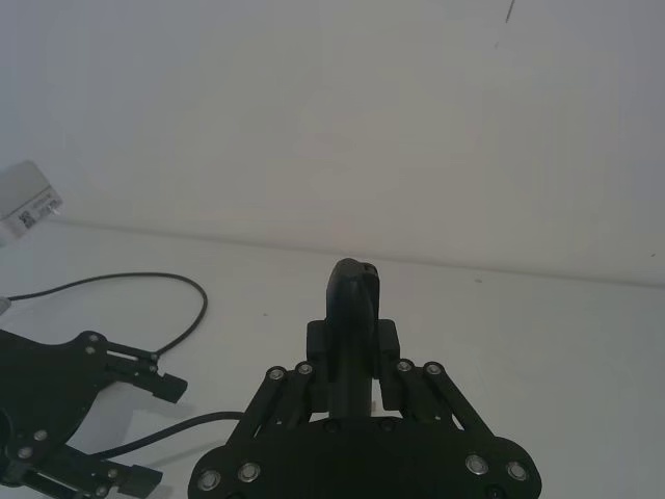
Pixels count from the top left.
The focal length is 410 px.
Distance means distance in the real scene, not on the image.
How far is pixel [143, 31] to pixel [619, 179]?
59.1 cm
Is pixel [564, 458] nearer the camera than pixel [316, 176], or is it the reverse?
Pixel [564, 458]
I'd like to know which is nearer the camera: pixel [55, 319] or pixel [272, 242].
Pixel [55, 319]
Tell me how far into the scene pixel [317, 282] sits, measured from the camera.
51.3 cm
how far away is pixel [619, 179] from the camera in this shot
45.8 cm
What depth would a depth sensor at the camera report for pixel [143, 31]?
50.1 cm
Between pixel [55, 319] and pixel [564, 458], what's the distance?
52.4 cm
